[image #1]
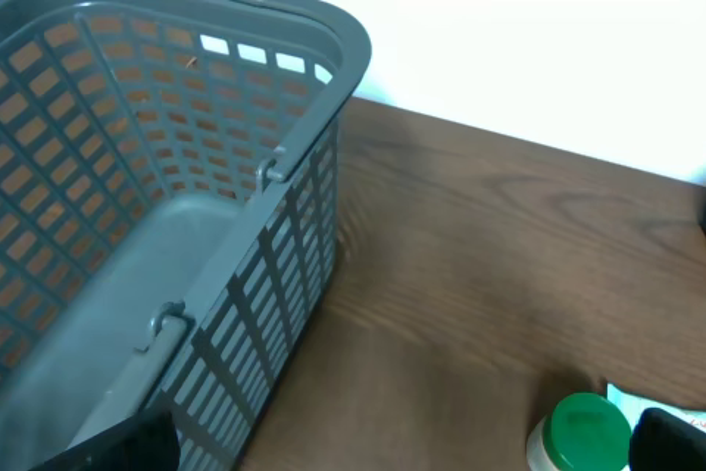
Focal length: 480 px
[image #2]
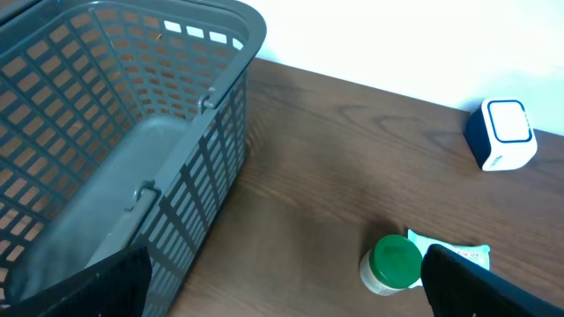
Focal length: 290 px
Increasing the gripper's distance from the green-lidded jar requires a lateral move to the left.
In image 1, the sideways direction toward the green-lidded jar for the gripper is right.
